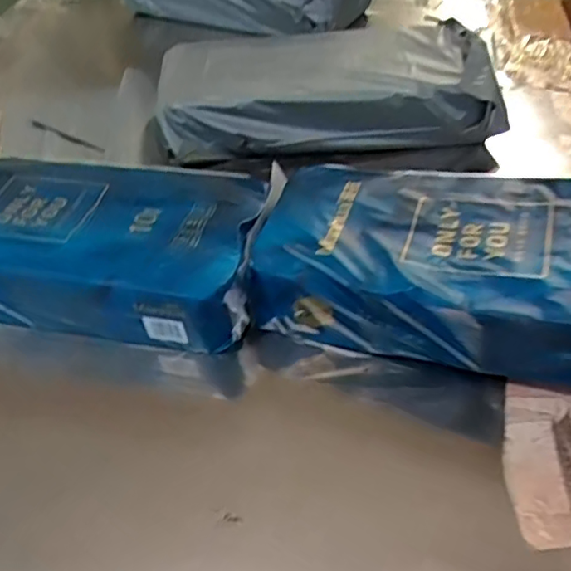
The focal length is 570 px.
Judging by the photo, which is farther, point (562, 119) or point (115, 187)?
point (562, 119)

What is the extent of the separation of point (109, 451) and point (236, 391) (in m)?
0.177

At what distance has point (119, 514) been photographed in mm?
639

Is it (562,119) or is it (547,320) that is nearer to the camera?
(547,320)

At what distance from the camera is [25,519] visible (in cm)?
64.3

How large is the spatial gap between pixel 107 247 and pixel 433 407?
1.448ft

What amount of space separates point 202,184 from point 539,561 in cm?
56.1

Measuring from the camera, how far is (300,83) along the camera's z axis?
0.943m

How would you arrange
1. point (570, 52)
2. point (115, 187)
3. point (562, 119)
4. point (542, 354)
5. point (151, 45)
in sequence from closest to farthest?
point (542, 354) < point (115, 187) < point (562, 119) < point (570, 52) < point (151, 45)

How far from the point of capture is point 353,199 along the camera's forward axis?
70.3cm

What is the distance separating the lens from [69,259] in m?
0.670

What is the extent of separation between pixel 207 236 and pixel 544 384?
0.415m

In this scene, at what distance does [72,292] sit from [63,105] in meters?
0.566

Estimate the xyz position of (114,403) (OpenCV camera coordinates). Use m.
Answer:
(-0.210, 0.145, 0.704)

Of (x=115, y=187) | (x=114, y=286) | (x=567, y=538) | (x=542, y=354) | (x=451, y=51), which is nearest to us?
(x=567, y=538)

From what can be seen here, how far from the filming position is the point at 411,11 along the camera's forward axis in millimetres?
1288

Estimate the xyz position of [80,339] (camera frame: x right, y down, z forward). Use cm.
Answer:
(-26.5, 6.9, 74.1)

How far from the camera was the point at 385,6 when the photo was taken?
4.905 feet

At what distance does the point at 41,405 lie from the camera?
0.705 metres

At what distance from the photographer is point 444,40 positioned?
0.915 m

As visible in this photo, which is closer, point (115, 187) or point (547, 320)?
point (547, 320)

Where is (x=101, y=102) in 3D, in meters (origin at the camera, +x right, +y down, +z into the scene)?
(-0.348, -0.347, 1.085)

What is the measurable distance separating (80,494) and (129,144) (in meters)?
0.576
